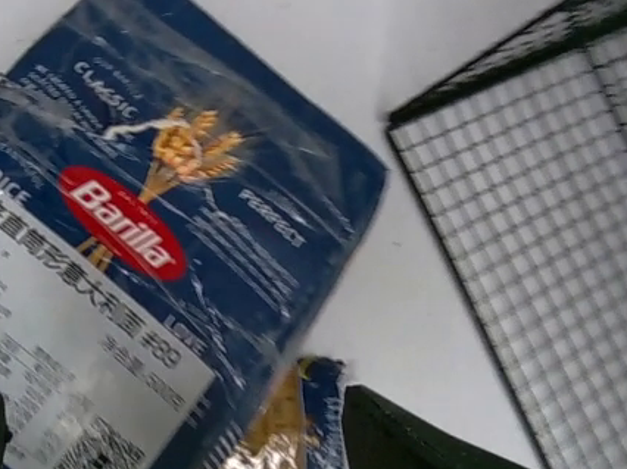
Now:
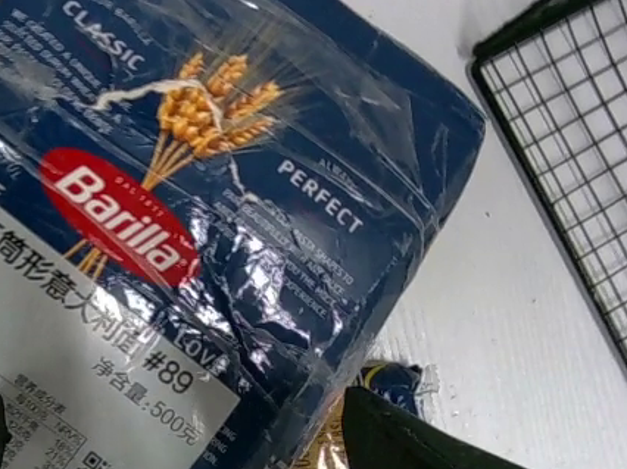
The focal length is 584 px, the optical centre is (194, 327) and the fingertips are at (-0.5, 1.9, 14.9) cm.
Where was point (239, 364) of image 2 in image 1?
[214, 345]
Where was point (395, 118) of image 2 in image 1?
[325, 164]
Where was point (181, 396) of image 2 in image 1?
[170, 370]
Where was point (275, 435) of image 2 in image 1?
[238, 405]
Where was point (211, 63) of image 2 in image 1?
[188, 115]
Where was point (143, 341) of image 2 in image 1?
[140, 323]
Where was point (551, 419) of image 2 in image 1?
[442, 410]
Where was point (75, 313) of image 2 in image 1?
[85, 297]
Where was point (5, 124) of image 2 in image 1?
[32, 146]
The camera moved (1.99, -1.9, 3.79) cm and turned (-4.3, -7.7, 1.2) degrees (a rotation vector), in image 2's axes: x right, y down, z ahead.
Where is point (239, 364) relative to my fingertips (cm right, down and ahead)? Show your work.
In image 1: (214, 345)
Lens distortion: small
Without the rotation = (214, 345) rotated by (4.3, 7.7, -1.2) degrees = (293, 300)
Parallax in y = 300 − 364 = -64 px
Pixels from centre = 300 − 327 = -27 px
Depth = (focal length × move down − pixels from centre × move ahead) ÷ parallax = (584 × (-1.9) − (-27) × 3.79) ÷ (-64) = (-1109.6 − (-102.33)) ÷ (-64) = -1007.27 ÷ (-64) = 15.7 cm
Right of the camera = (x − centre x) × depth ÷ focal length = (239 − 194) × 15.7 ÷ 584 = 1.2 cm
Down from the camera = (y − centre y) × depth ÷ focal length = (364 − 327) × 15.7 ÷ 584 = 1.0 cm
Offset = (right, down, depth) − fingertips = (1.2, 1.0, 15.7) − (-0.5, 1.9, 14.9) = (1.7, -0.9, 0.8) cm
Between the fingers? maybe
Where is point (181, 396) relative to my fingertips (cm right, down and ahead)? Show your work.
In image 1: (170, 370)
Lens distortion: small
Without the rotation = (170, 370) rotated by (4.3, 7.7, -1.2) degrees = (249, 326)
Parallax in y = 326 − 396 = -70 px
Pixels from centre = 326 − 327 = -1 px
Depth = (focal length × move down − pixels from centre × move ahead) ÷ parallax = (584 × (-1.9) − (-1) × 3.79) ÷ (-70) = (-1109.6 − (-3.79)) ÷ (-70) = -1105.81 ÷ (-70) = 15.8 cm
Right of the camera = (x − centre x) × depth ÷ focal length = (181 − 194) × 15.8 ÷ 584 = -0.4 cm
Down from the camera = (y − centre y) × depth ÷ focal length = (396 − 327) × 15.8 ÷ 584 = 1.9 cm
Offset = (right, down, depth) − fingertips = (-0.4, 1.9, 15.8) − (-0.5, 1.9, 14.9) = (0.1, 0.0, 0.9) cm
Between the fingers? maybe
